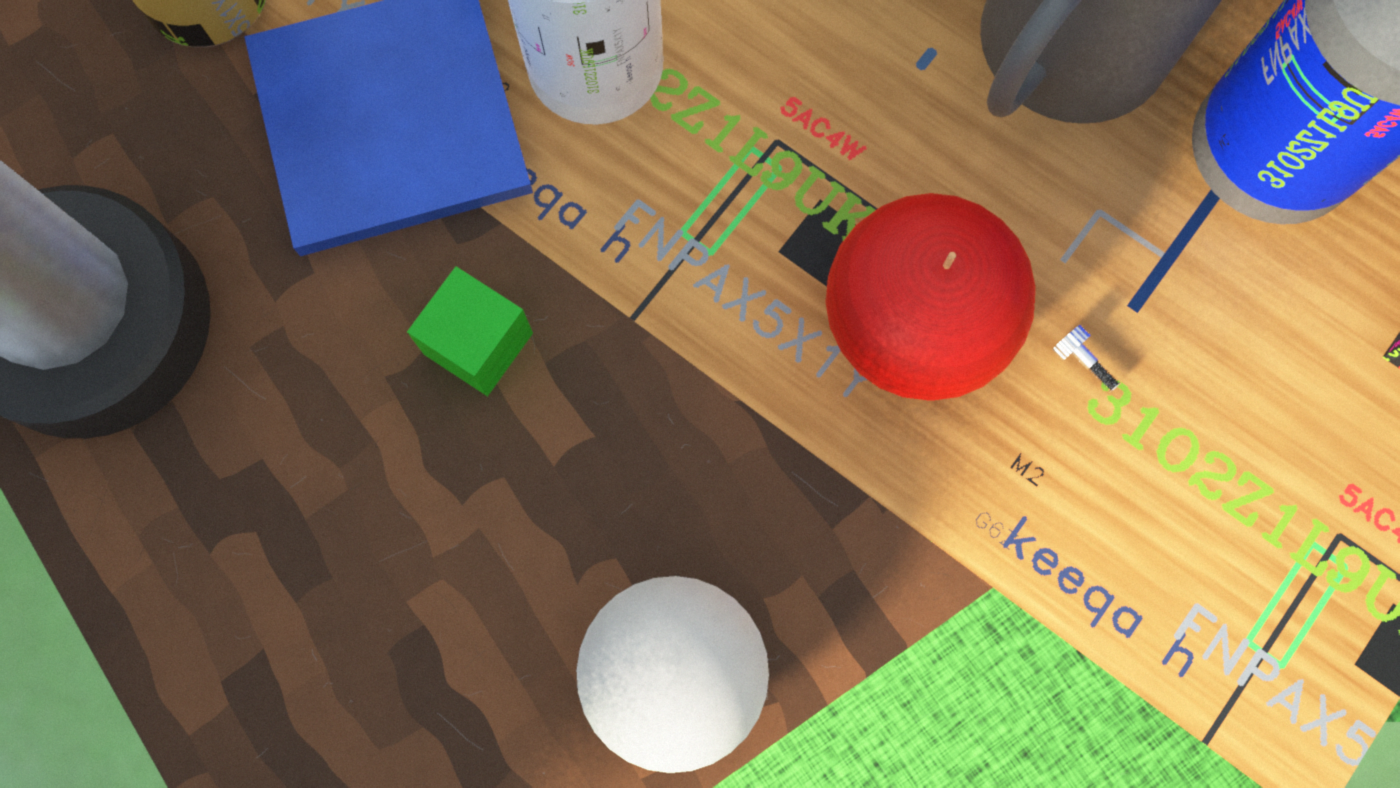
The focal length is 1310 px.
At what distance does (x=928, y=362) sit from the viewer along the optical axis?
45.8 centimetres

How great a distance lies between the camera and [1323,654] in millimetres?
490

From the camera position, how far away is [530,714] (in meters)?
0.484

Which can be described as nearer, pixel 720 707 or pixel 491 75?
pixel 720 707

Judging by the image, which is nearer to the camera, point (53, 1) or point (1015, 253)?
point (1015, 253)

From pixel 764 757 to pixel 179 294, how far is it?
74.7 cm

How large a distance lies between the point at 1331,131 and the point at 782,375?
0.215 m

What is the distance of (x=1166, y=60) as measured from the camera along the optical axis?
0.501m

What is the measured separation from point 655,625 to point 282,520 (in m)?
0.165

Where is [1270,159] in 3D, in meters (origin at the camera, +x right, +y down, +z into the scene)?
(0.215, -0.088, 0.492)

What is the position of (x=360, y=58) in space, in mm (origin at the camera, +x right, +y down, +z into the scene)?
(-140, -139, 539)

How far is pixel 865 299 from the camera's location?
460 mm

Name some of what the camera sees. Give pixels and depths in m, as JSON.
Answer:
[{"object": "tile", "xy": [385, 119], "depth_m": 0.533}, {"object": "ball", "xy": [672, 674], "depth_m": 0.422}]

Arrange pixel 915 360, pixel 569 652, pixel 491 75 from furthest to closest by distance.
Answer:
pixel 491 75, pixel 569 652, pixel 915 360

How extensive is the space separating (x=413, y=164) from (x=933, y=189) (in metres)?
0.212

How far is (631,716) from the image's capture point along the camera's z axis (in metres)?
0.426

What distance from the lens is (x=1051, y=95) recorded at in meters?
0.527

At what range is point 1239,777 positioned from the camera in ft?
3.610
